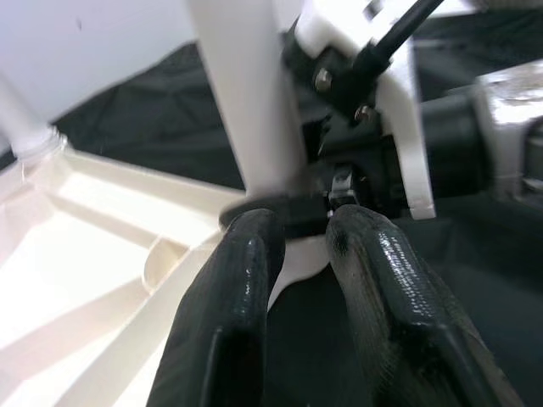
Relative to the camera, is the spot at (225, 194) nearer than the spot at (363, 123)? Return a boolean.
False

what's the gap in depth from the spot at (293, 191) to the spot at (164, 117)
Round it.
23 cm.

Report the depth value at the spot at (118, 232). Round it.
28 cm.

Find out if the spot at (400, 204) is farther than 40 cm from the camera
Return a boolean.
False

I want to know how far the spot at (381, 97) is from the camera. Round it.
13 cm.

